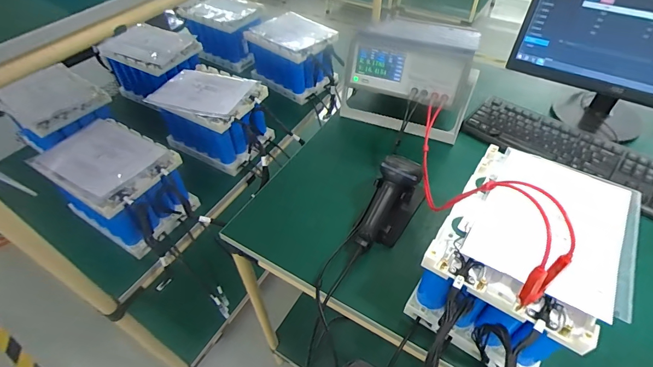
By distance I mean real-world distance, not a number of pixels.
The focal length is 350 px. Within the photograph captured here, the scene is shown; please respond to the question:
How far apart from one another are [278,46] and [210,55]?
334 millimetres

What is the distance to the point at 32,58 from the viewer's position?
42.4 centimetres

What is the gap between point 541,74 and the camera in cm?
78.3

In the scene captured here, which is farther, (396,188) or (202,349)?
(202,349)

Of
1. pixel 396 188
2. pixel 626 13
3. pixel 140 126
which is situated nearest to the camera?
pixel 396 188

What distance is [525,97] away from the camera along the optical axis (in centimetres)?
88.7

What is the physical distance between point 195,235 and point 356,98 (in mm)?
522

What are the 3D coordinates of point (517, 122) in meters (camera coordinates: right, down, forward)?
(0.420, -0.135, 0.776)

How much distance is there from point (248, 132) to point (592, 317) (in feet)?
2.482

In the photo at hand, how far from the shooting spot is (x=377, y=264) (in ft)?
1.931

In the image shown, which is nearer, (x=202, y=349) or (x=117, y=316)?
(x=117, y=316)

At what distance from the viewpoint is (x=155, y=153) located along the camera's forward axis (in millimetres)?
746

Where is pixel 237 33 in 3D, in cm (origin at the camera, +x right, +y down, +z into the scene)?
(-30.1, -50.5, 118.9)

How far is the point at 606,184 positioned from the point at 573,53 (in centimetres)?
41.0

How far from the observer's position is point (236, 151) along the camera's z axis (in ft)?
3.010

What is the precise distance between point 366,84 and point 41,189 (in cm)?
73.2

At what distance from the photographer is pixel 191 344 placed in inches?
39.96

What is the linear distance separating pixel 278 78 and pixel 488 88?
60.7 cm

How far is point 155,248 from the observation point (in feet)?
2.648

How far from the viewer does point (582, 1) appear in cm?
68.4

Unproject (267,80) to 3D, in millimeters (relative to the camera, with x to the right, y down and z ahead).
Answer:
(-194, -340, 1165)

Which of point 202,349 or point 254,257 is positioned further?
point 202,349

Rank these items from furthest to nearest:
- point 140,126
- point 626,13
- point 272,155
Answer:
point 140,126, point 272,155, point 626,13
